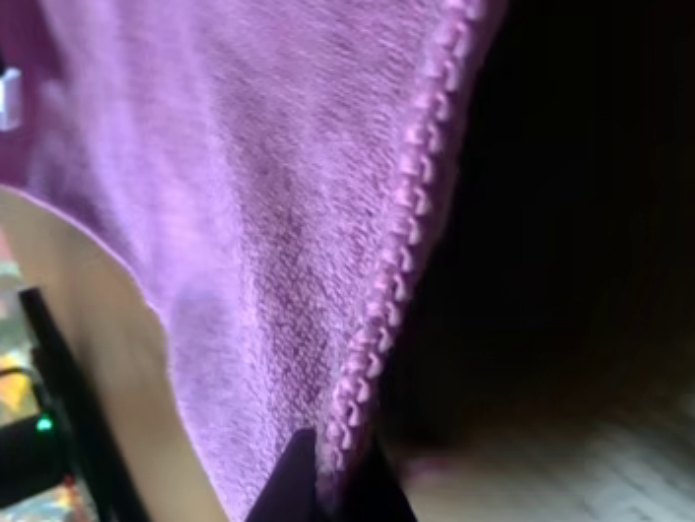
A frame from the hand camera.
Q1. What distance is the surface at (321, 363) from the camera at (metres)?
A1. 0.122 metres

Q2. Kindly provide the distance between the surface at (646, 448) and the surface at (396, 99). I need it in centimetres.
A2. 5.7 centimetres

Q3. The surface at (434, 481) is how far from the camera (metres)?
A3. 0.122 metres

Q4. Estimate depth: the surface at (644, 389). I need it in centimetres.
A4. 7.8 centimetres

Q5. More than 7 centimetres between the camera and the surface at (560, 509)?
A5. yes

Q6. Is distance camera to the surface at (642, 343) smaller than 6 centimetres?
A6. no

